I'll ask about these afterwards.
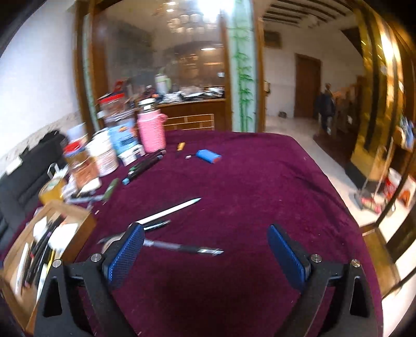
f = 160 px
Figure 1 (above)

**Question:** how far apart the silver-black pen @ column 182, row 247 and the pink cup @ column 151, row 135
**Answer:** I get 0.39 meters.

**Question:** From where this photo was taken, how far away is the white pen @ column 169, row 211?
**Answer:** Depth: 0.29 meters.

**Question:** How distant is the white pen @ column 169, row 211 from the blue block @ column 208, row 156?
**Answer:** About 0.22 meters apart.

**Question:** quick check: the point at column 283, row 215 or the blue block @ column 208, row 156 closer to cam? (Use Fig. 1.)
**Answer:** Looks like the point at column 283, row 215.

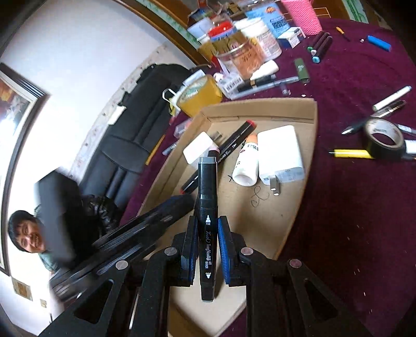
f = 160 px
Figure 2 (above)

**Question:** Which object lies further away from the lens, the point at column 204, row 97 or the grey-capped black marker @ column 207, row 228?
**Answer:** My answer is the point at column 204, row 97.

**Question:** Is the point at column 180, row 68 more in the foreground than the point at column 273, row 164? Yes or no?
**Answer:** no

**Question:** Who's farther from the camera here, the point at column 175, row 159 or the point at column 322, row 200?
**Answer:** It would be the point at column 175, row 159.

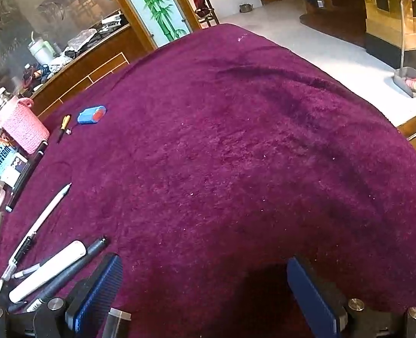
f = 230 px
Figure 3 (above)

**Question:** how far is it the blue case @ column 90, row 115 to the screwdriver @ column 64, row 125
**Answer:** Somewhere around 0.14 meters.

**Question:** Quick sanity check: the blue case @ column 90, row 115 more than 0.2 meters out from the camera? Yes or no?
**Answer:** yes

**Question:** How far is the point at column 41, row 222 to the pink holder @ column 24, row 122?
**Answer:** approx 0.32 meters

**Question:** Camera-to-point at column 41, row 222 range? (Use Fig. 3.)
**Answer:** Around 0.24 meters.

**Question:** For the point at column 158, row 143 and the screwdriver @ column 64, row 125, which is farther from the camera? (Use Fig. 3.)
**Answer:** The screwdriver @ column 64, row 125 lies farther out.

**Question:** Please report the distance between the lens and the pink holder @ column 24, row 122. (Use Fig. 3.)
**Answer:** 0.41 meters from the camera.

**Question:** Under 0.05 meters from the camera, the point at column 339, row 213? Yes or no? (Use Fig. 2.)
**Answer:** no

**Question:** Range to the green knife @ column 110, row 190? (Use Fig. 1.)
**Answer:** The camera is 0.35 meters from the green knife @ column 110, row 190.

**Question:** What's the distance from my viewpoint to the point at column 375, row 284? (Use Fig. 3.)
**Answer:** That's 0.08 meters.

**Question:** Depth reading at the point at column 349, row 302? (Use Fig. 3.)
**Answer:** Approximately 0.06 meters.

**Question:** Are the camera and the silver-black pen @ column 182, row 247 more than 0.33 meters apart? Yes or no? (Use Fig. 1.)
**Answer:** no

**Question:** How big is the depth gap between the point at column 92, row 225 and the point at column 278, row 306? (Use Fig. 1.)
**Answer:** Roughly 0.11 meters farther from the camera.

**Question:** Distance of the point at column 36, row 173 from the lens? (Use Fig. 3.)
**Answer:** Depth: 0.37 meters.

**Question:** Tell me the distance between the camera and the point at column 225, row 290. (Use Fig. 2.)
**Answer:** It's roughly 0.14 meters from the lens.

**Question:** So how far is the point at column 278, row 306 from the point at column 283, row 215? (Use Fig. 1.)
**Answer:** 0.17 meters or so.

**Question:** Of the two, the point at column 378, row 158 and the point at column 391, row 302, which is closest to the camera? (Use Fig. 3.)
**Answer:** The point at column 391, row 302.

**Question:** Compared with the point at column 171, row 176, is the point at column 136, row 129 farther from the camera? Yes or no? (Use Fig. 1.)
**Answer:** yes

